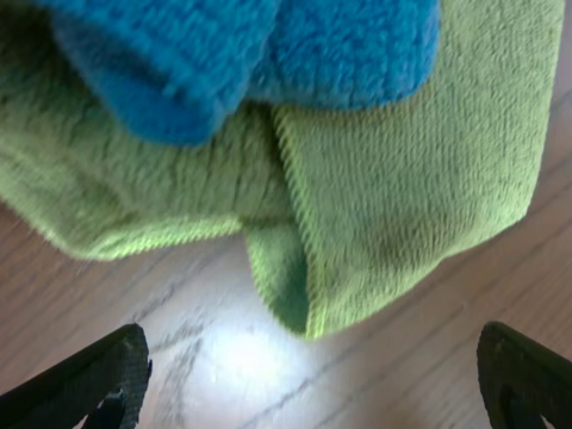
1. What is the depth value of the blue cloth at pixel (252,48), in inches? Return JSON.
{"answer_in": 2.7}
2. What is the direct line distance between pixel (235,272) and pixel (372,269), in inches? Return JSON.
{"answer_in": 2.2}
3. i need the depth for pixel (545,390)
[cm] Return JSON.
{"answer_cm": 6.7}
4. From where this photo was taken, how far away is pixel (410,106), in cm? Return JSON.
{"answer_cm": 10.3}
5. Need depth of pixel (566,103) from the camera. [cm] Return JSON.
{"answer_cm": 15.3}
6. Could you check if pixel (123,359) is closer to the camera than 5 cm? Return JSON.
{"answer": false}
